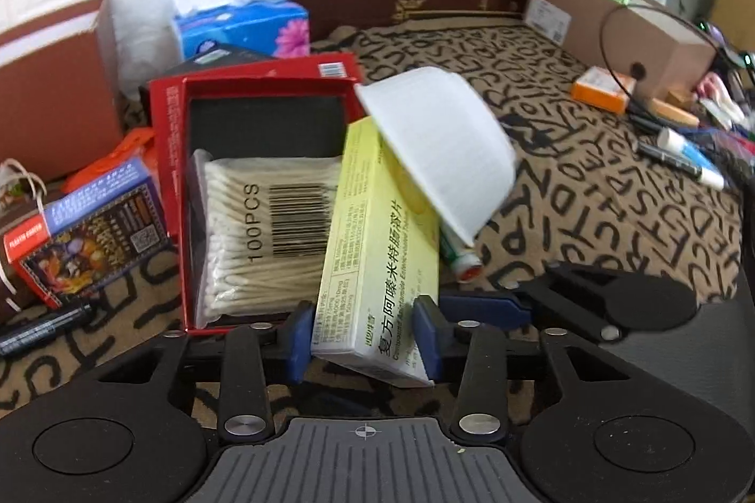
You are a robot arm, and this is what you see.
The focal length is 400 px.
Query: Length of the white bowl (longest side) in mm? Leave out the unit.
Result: 89
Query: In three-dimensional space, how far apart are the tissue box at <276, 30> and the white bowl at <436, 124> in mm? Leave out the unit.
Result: 254
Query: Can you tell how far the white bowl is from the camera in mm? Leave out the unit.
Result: 185
